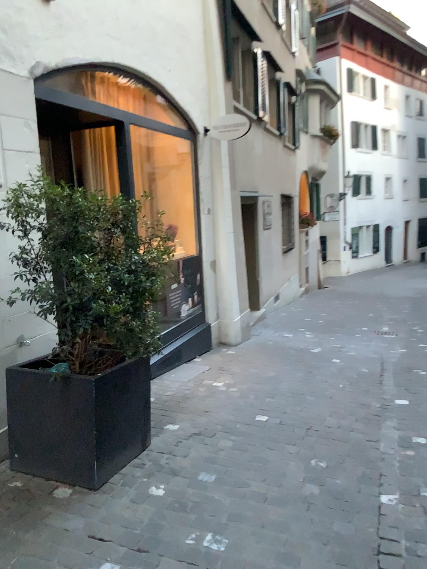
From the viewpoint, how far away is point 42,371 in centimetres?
265

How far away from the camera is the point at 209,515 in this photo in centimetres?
228

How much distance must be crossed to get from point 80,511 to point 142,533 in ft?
1.21

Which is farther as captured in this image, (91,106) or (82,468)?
(91,106)

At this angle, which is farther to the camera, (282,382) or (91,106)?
(282,382)

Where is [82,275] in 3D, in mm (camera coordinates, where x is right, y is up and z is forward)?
(-634, 13, 2297)

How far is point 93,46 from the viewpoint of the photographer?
3.58m

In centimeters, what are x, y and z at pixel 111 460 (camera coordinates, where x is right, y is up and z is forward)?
(-57, -103, 266)

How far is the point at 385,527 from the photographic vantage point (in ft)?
7.28

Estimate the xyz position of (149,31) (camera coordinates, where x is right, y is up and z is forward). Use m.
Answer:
(-0.59, 2.28, 4.36)

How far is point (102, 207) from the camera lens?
267cm

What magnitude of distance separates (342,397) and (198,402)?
1250mm

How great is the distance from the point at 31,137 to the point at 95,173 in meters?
1.72

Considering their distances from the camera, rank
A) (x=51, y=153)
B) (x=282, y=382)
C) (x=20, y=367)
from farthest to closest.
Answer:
(x=282, y=382)
(x=51, y=153)
(x=20, y=367)

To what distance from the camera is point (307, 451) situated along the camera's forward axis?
2992mm

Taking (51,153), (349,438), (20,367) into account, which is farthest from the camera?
(51,153)

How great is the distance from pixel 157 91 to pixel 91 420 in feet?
10.8

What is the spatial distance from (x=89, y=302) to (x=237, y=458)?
1.34 metres

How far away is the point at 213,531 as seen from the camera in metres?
2.16

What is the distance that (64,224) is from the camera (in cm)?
256

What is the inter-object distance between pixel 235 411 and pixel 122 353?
4.48 feet

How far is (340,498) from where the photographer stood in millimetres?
2453
